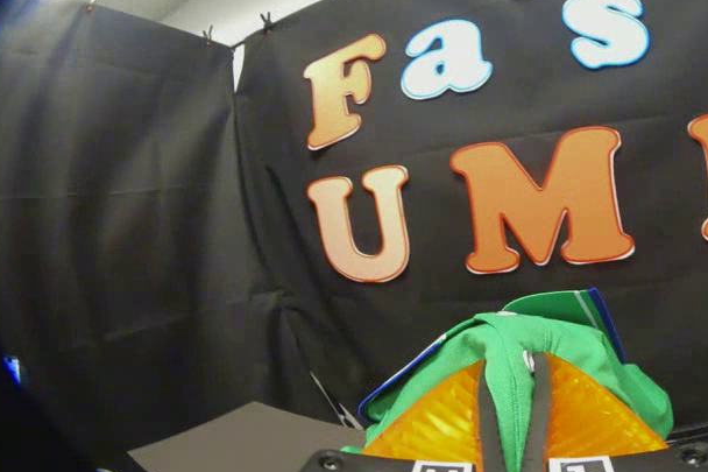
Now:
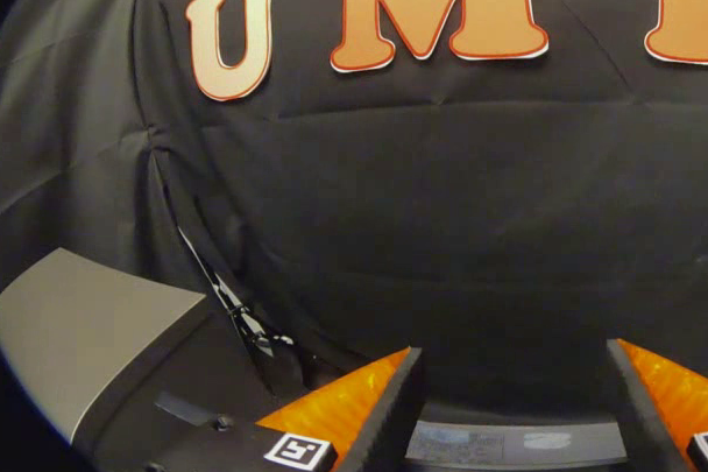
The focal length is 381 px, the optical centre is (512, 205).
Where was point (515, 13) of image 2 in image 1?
[608, 225]
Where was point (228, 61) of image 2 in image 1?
[364, 249]
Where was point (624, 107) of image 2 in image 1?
[693, 280]
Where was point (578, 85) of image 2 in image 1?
[659, 270]
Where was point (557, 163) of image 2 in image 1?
[649, 327]
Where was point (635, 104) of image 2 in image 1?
[700, 276]
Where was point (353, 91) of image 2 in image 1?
[487, 284]
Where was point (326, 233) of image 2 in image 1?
hidden
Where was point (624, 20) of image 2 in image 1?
[686, 215]
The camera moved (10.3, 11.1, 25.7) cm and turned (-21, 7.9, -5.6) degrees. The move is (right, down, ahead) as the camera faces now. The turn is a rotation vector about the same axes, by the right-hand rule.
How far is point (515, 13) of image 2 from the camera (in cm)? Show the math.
Match in image 1: (608, 225)
Lens distortion: too large to triangulate
Depth: about 54.7 cm
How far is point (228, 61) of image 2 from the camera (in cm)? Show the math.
Match in image 1: (364, 249)
Lens distortion: too large to triangulate
Depth: about 61.2 cm
